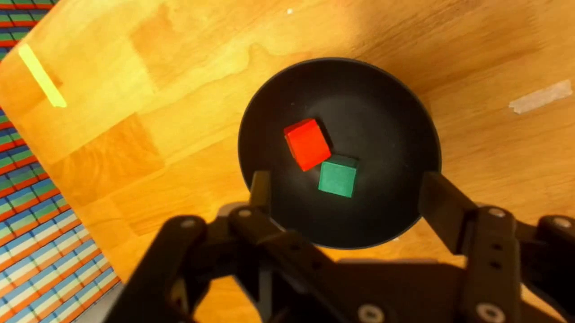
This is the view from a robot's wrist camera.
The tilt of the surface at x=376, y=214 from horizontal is 66 degrees.
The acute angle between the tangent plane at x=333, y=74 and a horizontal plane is 65 degrees.
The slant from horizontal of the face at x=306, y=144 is 28 degrees.
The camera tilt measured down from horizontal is 60 degrees.
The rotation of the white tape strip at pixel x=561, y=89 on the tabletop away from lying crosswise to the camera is 30 degrees.
